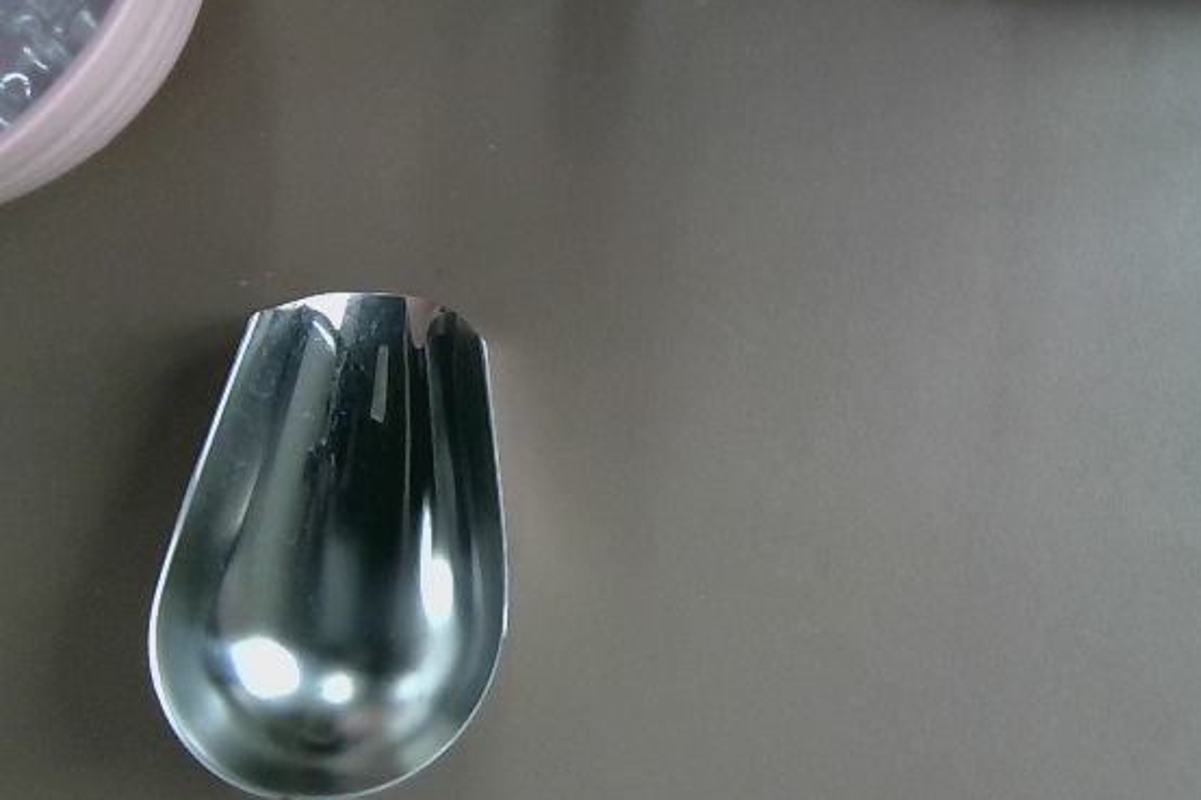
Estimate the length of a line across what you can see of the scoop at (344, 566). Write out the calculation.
Physical size ≈ 14.8 cm
Opposite edges: (275, 798), (424, 301)
Apparent size = √((424 − 275)² + (798 − 301)²) = 519 px
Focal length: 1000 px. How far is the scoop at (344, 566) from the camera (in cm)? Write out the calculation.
Depth = focal length × physical size / apparent size = 1000 × 14.8 / 519 = 28.5 cm
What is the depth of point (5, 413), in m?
0.309
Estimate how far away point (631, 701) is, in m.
0.328
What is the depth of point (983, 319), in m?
0.336
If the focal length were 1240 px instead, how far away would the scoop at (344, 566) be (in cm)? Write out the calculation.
Depth = focal length × physical size / apparent size = 1240 × 14.8 / 519 = 35.4 cm
